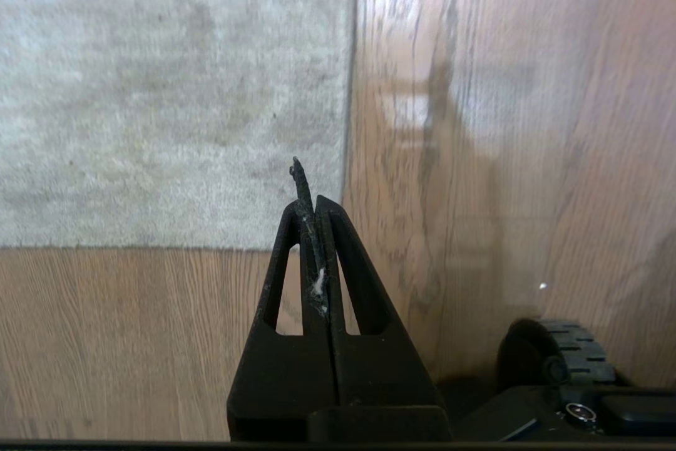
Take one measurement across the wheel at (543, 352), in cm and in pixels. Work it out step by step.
Real size ≈ 12.8 cm
Opposite edges: (497, 355), (602, 349)
Apparent size = sqrt((602 - 497)^2 + (355 - 349)^2) = 105 px
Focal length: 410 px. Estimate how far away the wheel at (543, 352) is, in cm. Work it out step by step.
Depth = focal length * real size / apparent size = 410 * 12.8 / 105 = 50.0 cm
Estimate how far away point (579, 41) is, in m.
0.468
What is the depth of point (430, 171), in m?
0.510
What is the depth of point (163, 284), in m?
0.555
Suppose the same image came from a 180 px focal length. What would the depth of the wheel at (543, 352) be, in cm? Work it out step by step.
Depth = focal length * real size / apparent size = 180 * 12.8 / 105 = 21.9 cm
